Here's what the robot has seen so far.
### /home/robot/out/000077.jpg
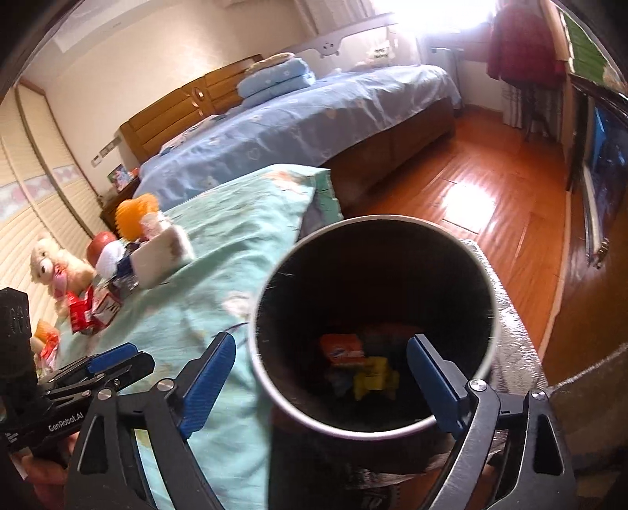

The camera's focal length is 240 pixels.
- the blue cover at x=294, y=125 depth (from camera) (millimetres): 633
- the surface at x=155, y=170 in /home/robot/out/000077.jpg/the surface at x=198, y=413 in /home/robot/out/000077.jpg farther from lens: surface at x=155, y=170 in /home/robot/out/000077.jpg
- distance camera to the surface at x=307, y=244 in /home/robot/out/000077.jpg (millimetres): 243
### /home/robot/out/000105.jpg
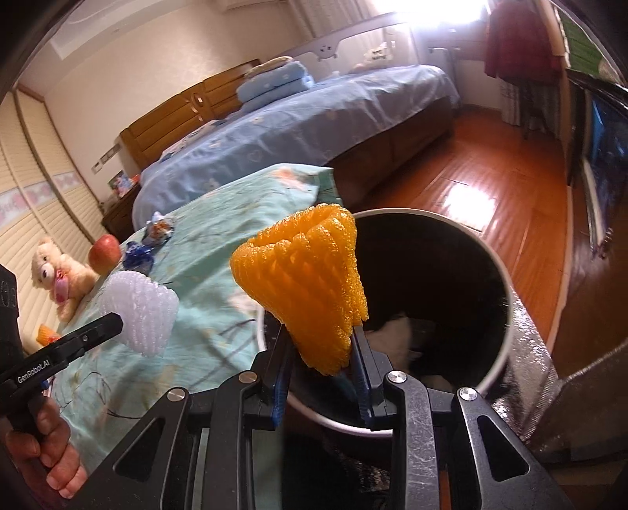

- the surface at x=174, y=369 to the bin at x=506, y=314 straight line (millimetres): 254
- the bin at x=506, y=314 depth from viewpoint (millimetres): 126
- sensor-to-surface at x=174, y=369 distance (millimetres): 160
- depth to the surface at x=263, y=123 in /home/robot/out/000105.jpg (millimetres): 618
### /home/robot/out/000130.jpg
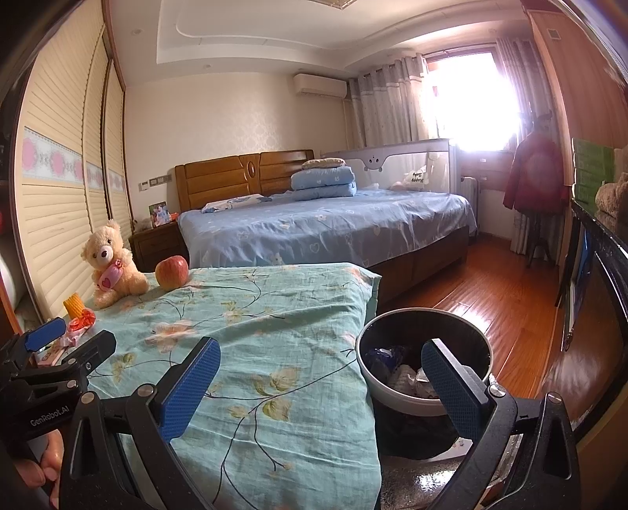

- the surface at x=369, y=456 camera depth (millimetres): 162
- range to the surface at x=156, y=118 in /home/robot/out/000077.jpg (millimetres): 1647
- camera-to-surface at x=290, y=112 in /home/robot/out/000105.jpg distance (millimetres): 645
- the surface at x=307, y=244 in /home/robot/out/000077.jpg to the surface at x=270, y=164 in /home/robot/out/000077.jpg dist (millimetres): 503
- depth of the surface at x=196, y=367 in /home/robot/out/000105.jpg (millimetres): 152
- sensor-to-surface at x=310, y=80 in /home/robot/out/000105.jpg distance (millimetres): 1467
